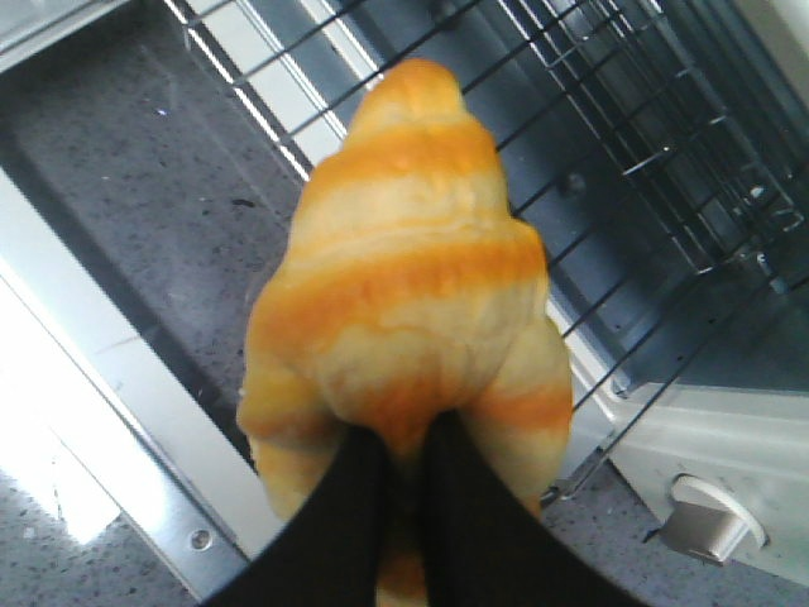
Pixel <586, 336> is 5.1 centimetres above the countertop.
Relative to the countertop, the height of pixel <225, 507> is 3.4 centimetres.
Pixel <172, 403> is 3.4 centimetres above the countertop.
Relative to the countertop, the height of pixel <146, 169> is 0.0 centimetres.
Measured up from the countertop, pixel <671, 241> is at 3.6 centimetres.
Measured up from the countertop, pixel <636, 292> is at 3.8 centimetres.
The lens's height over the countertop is 26.9 centimetres.
